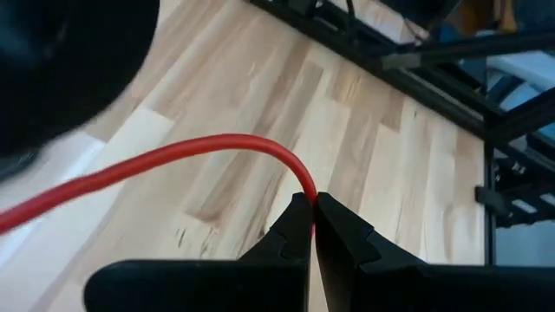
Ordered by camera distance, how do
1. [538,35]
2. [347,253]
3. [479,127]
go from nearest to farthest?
[347,253] < [538,35] < [479,127]

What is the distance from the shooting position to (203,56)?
334 mm

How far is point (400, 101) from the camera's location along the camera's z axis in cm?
41.7

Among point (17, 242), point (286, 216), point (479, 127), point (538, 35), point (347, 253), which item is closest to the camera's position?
point (347, 253)

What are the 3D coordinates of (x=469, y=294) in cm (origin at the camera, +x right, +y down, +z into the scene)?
(2.3, 1.7, 3.4)

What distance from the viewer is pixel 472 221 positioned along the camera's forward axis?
1.216 ft

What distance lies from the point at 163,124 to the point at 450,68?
0.443 meters

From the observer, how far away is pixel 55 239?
0.717 ft

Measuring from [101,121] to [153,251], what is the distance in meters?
0.133

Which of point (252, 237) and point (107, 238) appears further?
point (252, 237)

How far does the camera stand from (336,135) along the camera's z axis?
1.157 feet

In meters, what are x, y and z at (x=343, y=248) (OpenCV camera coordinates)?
(0.015, 0.020, 0.064)

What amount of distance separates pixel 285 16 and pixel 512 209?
542 mm

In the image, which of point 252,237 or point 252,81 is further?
point 252,81

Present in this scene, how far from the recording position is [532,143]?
458 millimetres

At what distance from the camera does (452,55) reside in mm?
357

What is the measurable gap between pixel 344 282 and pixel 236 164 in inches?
9.37

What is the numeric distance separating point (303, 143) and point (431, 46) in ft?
0.717

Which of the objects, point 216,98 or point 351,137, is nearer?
point 216,98

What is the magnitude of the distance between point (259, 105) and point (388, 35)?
0.284 m

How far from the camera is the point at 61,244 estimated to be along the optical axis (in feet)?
0.717

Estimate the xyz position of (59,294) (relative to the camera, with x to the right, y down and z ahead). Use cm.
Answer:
(-16.4, 10.1, 20.7)

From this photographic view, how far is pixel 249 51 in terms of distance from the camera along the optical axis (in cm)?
36.0
